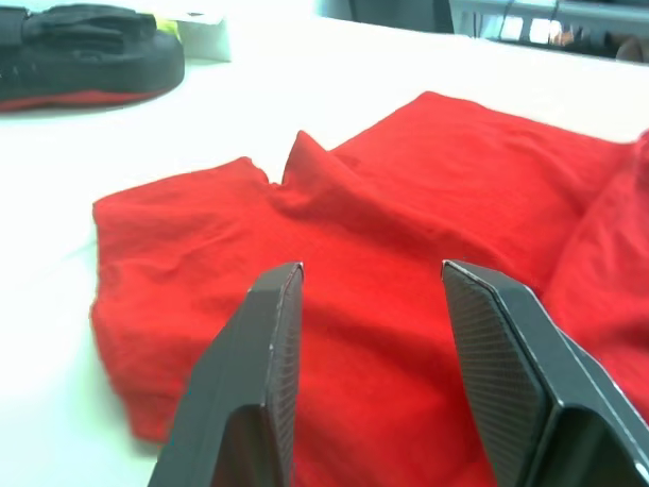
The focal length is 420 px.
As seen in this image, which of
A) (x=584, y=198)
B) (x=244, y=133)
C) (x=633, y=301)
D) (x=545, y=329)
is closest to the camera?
(x=545, y=329)

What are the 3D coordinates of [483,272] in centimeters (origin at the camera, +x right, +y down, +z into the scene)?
(3.2, 0.6, 8.4)

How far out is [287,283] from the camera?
0.271 feet

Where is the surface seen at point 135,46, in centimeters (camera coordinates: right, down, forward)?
(-20.4, -21.3, 44.7)

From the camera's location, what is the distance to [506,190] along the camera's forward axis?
0.306m

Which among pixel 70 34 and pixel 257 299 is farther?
pixel 70 34

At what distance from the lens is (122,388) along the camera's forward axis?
17.3 cm

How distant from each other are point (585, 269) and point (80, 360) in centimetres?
26.2

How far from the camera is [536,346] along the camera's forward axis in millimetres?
63

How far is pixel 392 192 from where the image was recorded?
297mm

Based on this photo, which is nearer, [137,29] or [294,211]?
[294,211]

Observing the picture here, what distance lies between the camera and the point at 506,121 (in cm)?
41.0

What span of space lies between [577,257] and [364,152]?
0.612 feet

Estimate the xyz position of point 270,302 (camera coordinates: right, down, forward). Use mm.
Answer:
(-10, 11, 75)

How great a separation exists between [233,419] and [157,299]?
0.168m

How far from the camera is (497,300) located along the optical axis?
2.82 inches

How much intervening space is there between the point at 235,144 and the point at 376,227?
0.659 ft

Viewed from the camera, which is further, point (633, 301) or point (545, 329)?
point (633, 301)

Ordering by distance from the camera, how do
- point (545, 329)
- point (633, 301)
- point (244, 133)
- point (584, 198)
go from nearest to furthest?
point (545, 329), point (633, 301), point (584, 198), point (244, 133)

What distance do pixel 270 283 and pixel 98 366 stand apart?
145 mm

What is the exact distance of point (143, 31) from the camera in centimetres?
45.3

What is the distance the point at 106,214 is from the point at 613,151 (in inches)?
15.80

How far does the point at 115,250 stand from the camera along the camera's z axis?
0.790ft
